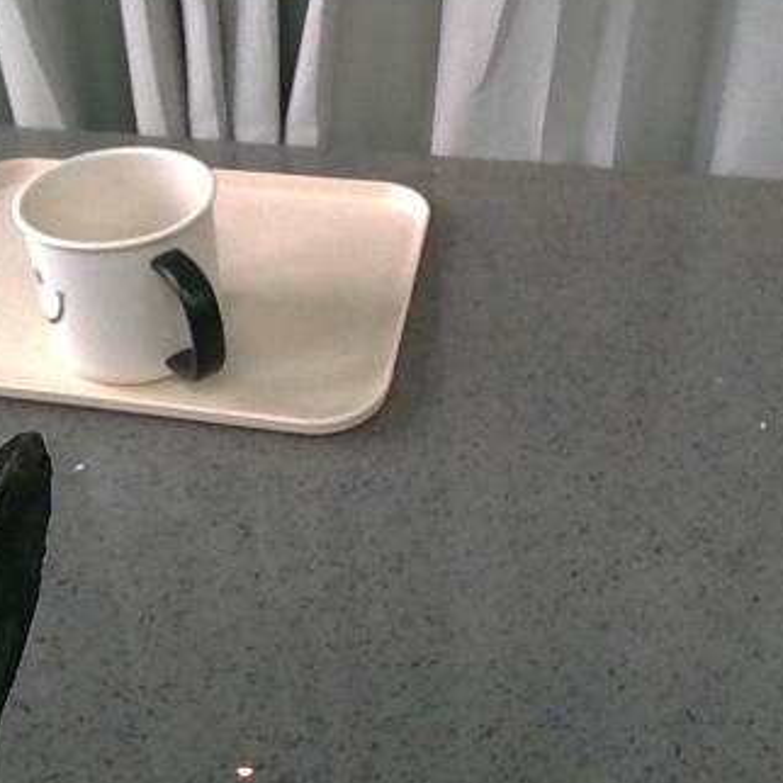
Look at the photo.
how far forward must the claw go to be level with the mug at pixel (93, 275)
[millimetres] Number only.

286

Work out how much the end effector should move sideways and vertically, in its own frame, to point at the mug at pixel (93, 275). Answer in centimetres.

13.1 left; 15.3 down

